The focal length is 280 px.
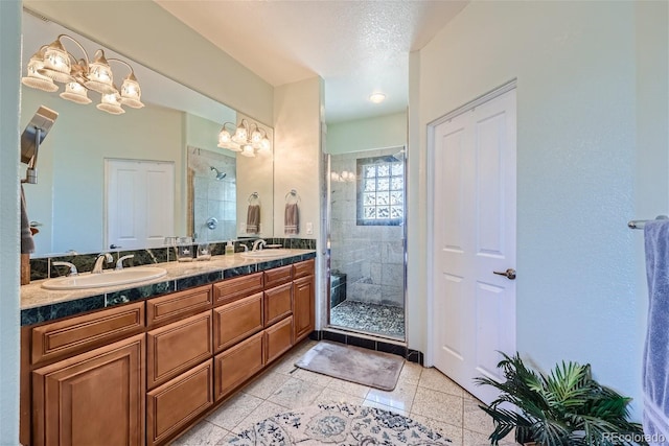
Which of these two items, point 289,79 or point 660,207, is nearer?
point 660,207

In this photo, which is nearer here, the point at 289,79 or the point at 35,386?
the point at 35,386

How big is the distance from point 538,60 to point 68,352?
2.48 metres

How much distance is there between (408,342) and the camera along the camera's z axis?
2.42 m

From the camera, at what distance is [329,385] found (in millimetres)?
2043

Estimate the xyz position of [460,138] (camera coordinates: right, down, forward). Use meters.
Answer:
(0.93, -0.62, 2.03)

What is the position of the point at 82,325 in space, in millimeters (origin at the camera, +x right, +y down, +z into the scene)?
(-1009, 410, 1102)

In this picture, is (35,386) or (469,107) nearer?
(35,386)

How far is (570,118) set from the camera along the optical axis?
127cm

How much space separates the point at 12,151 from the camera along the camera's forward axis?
0.49 metres

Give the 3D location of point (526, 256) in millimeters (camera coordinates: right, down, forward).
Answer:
(1022, 178, 1468)

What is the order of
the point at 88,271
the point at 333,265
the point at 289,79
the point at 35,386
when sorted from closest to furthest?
1. the point at 35,386
2. the point at 88,271
3. the point at 289,79
4. the point at 333,265

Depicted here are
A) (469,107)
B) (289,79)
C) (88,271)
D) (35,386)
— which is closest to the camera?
(35,386)

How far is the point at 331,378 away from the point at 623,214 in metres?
2.00

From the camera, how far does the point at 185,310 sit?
4.95ft

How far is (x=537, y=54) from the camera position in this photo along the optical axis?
4.62ft

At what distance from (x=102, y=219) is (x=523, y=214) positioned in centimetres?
248

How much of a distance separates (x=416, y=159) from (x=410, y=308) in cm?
130

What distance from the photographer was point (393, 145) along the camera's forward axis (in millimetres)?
3770

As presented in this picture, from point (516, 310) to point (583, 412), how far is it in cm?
53

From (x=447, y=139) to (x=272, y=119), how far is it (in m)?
1.88

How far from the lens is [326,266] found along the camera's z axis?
9.67ft

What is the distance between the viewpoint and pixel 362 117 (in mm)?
3906
